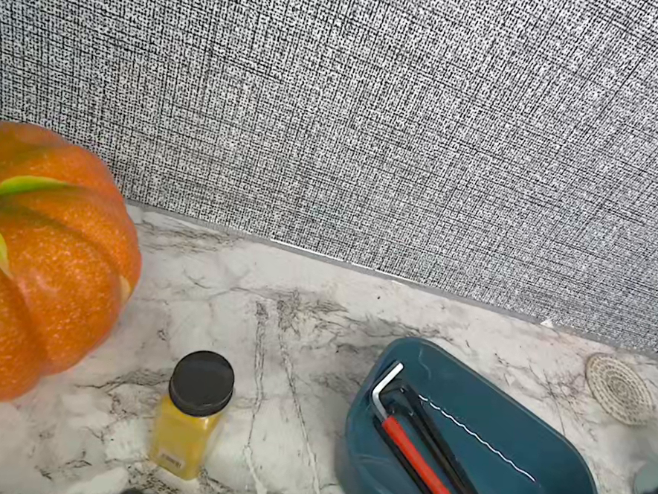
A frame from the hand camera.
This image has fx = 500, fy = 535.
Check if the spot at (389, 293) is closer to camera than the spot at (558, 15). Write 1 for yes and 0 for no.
0

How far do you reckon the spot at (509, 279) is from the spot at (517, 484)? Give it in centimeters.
around 26.2 cm

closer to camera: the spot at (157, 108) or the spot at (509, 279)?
the spot at (157, 108)

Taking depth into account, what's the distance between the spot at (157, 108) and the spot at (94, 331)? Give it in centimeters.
around 25.4 cm

